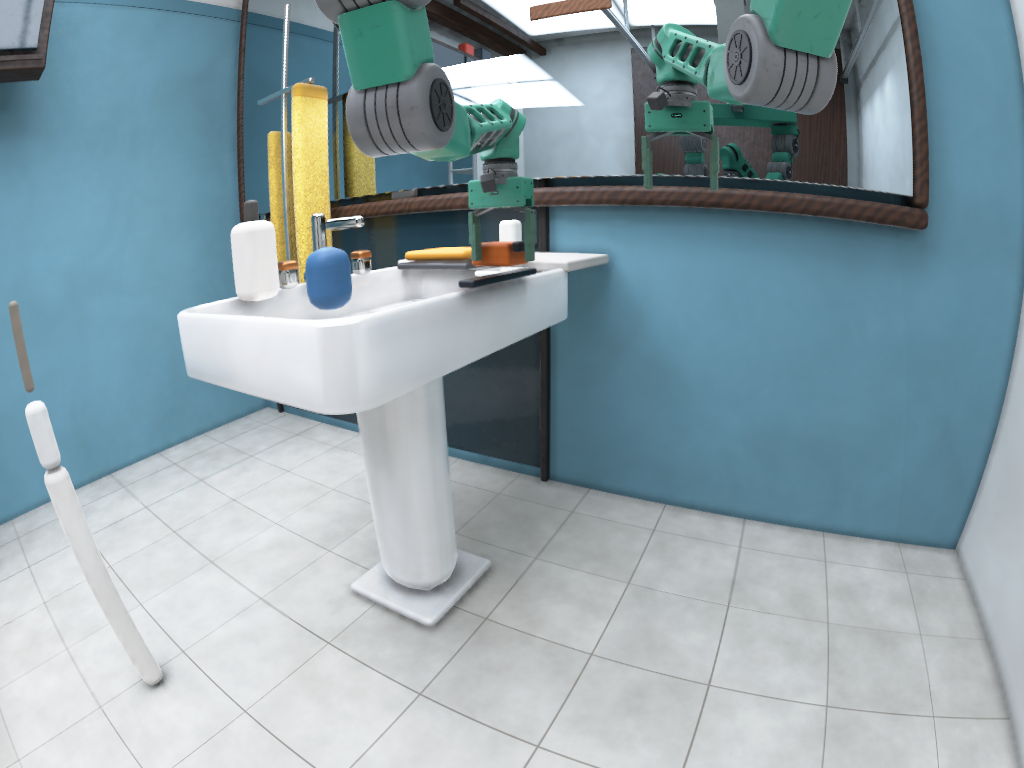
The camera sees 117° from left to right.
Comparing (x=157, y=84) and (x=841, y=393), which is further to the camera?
(x=157, y=84)

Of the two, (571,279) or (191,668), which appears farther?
(571,279)

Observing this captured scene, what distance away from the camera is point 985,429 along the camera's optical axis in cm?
110.1

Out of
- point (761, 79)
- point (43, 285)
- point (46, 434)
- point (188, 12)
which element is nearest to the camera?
point (761, 79)

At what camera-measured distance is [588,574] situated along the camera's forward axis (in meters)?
1.402

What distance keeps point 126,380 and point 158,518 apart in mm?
824

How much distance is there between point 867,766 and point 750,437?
3.562 ft

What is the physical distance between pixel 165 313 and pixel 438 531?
6.397 feet

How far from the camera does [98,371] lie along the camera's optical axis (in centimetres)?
182.3

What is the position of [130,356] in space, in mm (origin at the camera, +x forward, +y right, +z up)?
(1974, -1878, 135)

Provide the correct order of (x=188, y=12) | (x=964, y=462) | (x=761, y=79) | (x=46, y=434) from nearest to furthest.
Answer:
(x=761, y=79)
(x=46, y=434)
(x=964, y=462)
(x=188, y=12)

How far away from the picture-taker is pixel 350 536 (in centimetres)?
159.4

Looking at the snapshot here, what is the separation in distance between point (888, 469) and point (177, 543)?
8.091ft

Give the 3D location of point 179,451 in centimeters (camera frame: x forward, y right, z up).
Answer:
(219.2, -172.2, -35.0)

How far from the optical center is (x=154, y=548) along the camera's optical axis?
1.422m

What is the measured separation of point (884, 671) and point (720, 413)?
96.4cm

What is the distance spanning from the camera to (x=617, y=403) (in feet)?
5.679

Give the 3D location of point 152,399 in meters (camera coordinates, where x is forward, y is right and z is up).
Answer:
(2.112, -1.838, -0.079)

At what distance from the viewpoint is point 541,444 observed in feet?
6.231

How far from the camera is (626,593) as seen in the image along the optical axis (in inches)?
51.55

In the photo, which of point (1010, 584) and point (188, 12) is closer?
point (1010, 584)

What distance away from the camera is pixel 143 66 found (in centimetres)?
165.9

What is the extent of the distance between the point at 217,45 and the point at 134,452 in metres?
2.231
